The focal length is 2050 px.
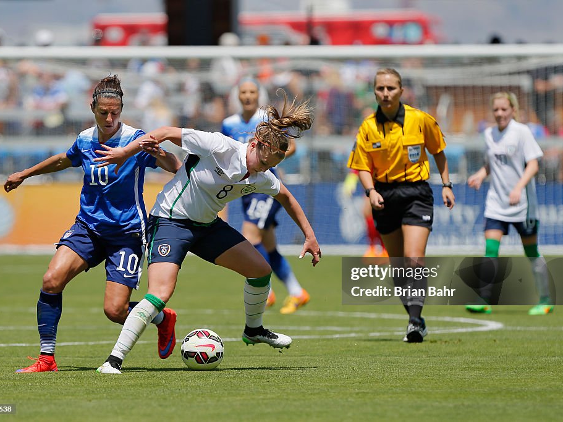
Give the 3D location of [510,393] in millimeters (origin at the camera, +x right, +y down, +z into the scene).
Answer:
(1291, 1033, 11603)

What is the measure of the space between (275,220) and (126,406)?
13.9 meters

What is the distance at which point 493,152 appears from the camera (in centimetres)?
2331

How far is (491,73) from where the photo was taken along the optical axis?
44.2 meters

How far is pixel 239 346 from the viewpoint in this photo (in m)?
17.5

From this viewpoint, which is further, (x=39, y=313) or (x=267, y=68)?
(x=267, y=68)

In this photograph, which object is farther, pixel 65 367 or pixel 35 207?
pixel 35 207

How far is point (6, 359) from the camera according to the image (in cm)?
1558

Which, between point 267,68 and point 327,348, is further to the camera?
point 267,68

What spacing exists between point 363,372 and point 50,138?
3172 centimetres

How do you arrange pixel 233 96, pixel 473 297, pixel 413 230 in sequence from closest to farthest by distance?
1. pixel 413 230
2. pixel 473 297
3. pixel 233 96

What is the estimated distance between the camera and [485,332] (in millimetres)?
19158

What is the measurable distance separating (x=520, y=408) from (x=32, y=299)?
55.6 feet

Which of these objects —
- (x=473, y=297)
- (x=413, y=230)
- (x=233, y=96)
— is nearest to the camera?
(x=413, y=230)

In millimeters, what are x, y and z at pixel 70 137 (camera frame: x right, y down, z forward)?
(-4571, -1590, 44434)

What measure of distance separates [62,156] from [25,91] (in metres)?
30.9

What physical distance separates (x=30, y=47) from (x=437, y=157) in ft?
93.6

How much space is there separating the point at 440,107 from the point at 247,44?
11355mm

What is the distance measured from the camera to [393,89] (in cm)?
1792

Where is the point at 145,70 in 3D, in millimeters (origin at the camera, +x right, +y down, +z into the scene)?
(-2982, -3090, 45060)

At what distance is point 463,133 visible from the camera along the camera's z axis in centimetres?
4453

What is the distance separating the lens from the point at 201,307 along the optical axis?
82.0 ft

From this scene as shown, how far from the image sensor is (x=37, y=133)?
44.9 metres
